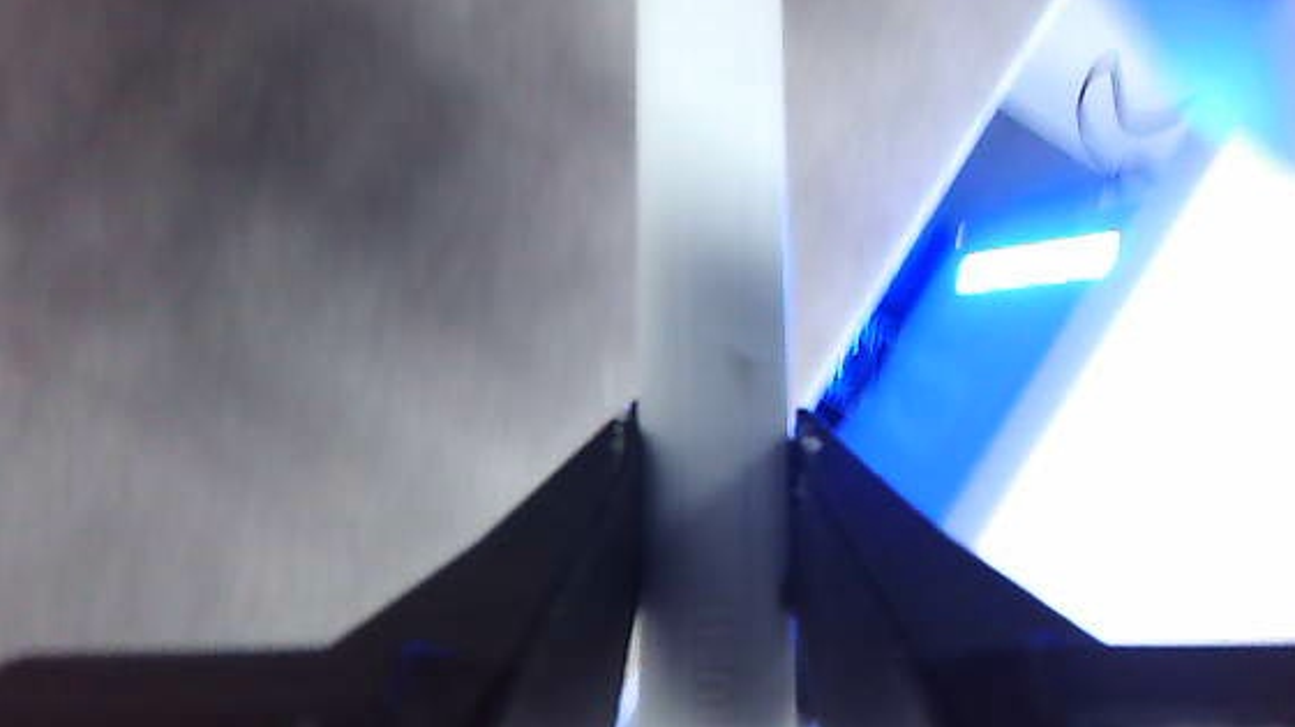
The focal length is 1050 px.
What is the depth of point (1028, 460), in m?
0.25
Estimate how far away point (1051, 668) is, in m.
0.06
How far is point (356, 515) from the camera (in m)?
0.23
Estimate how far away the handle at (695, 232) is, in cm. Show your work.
True size ≈ 1.6 cm
Endpoints: (641, 233), (787, 232)
Apparent size = √((787 - 641)² + (233 - 232)²) = 146 px
Depth = focal length · true size / apparent size = 1050 · 1.6 / 146 = 11.5 cm
